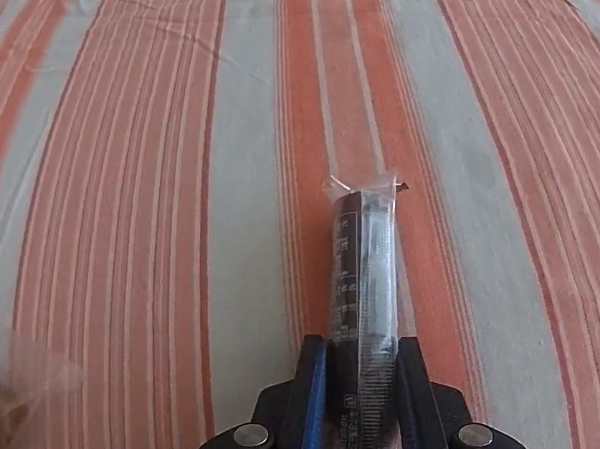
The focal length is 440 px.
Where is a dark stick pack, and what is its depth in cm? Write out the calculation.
Location: (362, 328)
Opposite edges: (329, 346), (395, 346)
Size in the image = 395 - 329 = 66 px
True size ≈ 1.7 cm
Distance from the camera = focal length × true size / size in the image = 440 × 1.7 / 66 = 11.3 cm
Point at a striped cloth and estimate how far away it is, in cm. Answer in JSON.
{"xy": [575, 120], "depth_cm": 16.7}
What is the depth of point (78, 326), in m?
0.129
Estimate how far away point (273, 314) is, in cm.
13.3
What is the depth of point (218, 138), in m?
0.160
